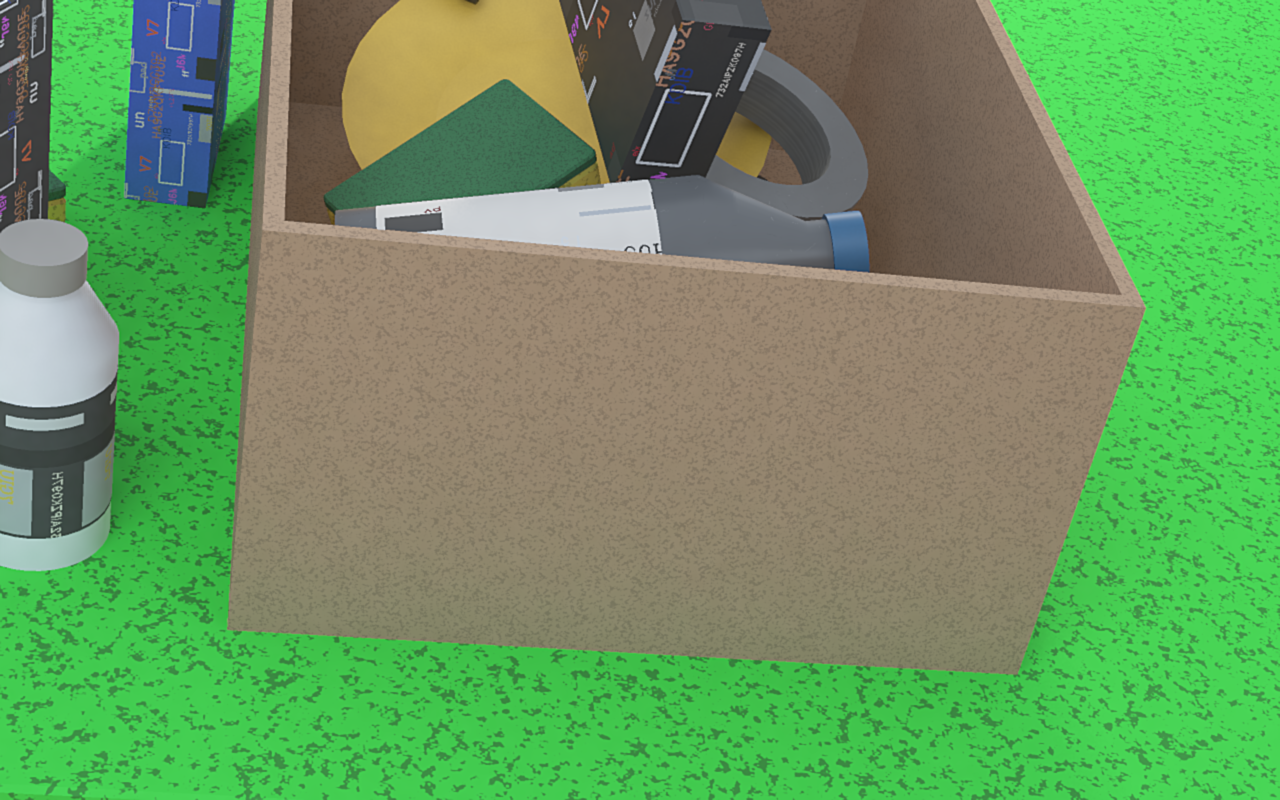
The range from the camera to the bottle at <53, 399> is 0.80 metres.
By my estimate, the surface at <229, 435> is 0.93 metres from the camera.
The distance between the camera and the surface at <537, 647> comes out to 0.85 metres.
The bottle at <53, 399> and the surface at <865, 327> are 0.28 metres apart.
Between the surface at <865, 327> and the surface at <300, 201>, the one that comes first in depth is the surface at <865, 327>.
The scene depth at the surface at <876, 762> is 0.84 metres.
In camera coordinates, the surface at <442, 525> has a depth of 0.82 metres.
